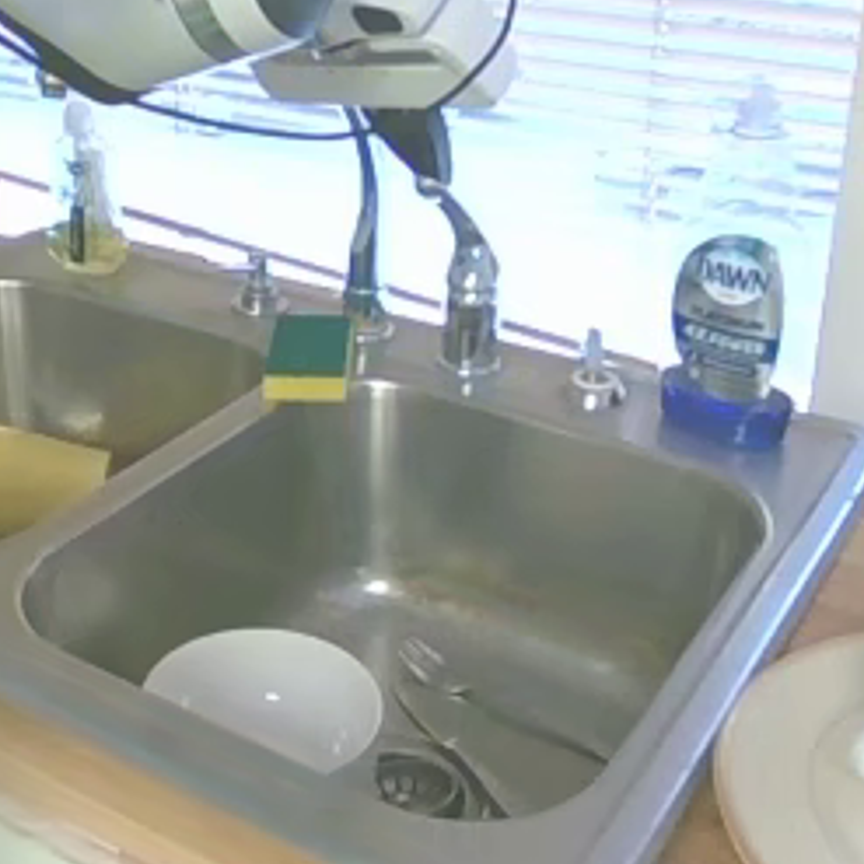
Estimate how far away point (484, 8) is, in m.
0.835
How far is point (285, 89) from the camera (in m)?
0.963
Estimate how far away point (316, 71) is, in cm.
92.5
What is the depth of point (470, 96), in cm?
85.8
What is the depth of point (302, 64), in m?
0.927
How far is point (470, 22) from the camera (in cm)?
82.7
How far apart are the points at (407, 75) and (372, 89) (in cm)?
3.9
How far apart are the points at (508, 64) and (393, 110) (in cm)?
10.3
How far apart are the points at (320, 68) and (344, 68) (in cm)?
2.2
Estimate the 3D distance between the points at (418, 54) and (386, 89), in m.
0.050
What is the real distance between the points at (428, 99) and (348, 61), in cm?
6.1
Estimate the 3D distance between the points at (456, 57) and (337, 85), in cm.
12.3
